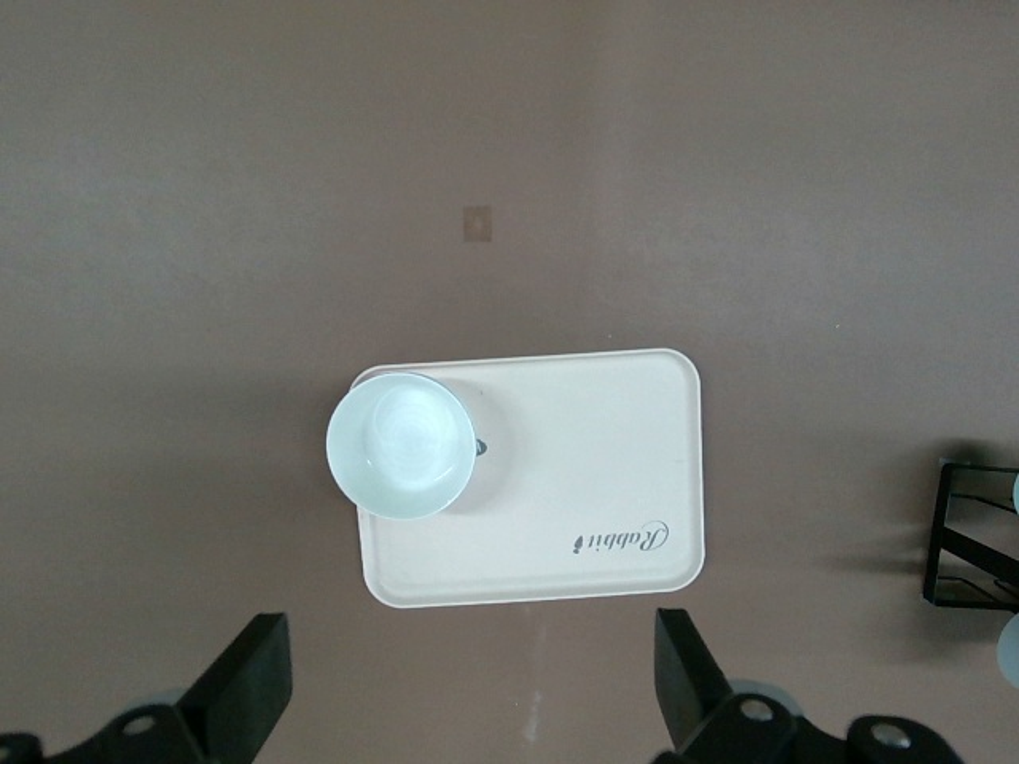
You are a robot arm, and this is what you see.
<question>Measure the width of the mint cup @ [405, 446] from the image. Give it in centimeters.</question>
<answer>Roughly 12.0 cm.</answer>
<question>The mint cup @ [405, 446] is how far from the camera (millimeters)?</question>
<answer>Roughly 530 mm.</answer>
